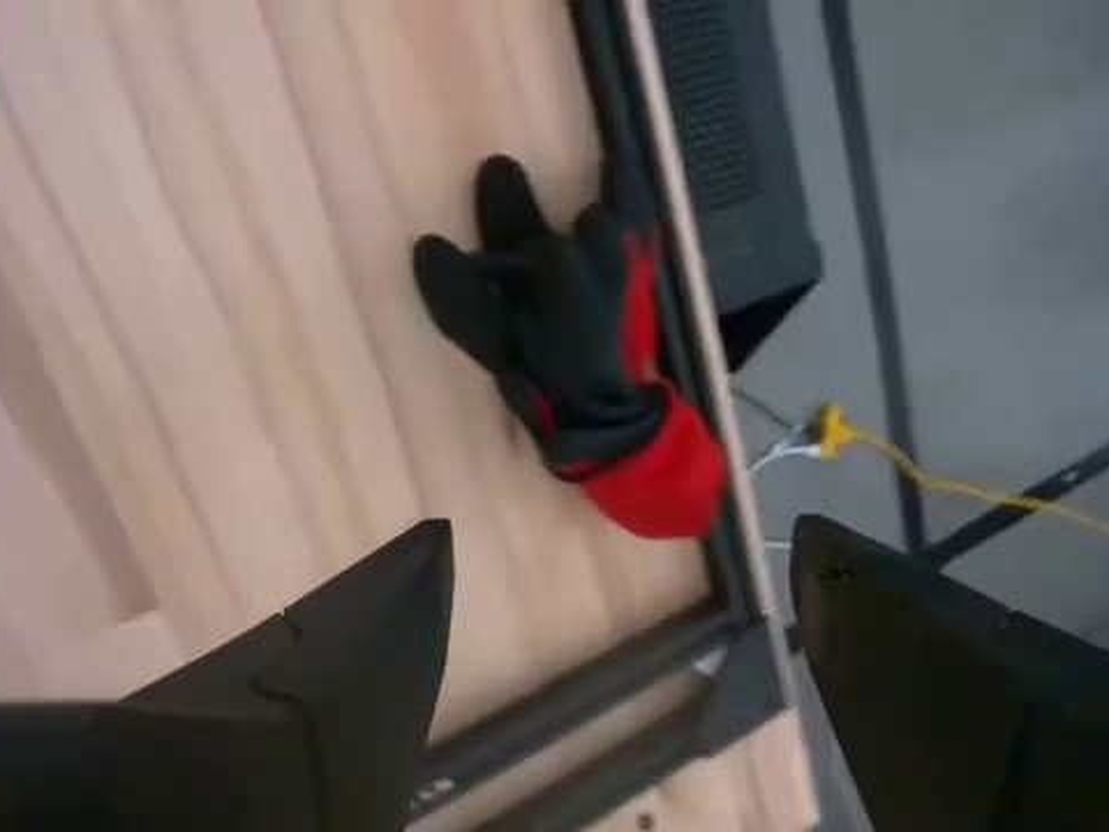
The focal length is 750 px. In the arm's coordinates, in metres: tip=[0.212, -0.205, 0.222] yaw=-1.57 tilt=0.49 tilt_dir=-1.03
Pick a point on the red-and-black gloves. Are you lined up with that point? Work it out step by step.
Red-and-black gloves: pixel (585, 347)
Going straight down, the gripper lands at: (353, 406)
Gap right in the picture ≈ 0.081 m
Gap up in the picture ≈ 0.025 m
Picture right, in the arm's axes = (cos(yaw), sin(yaw)) = (cos(-1.57), sin(-1.57)) = (0.001, -1.000)
Picture up, in the arm's axes = (-sin(yaw), cos(yaw)) = (1.000, 0.001)
Move = gap right * picture right + gap up * picture up = 0.081 * (0.001, -1.000) + 0.025 * (1.000, 0.001) = (0.025, -0.081) m
New position = tip + move = (0.212, -0.205) + (0.025, -0.081) = (0.237, -0.286) m
Distance to move = sqrt(0.025^2 + (-0.081)^2) = 0.085 m
Lined up (within 0.02 m)? 0.085 >= 0.02, so no
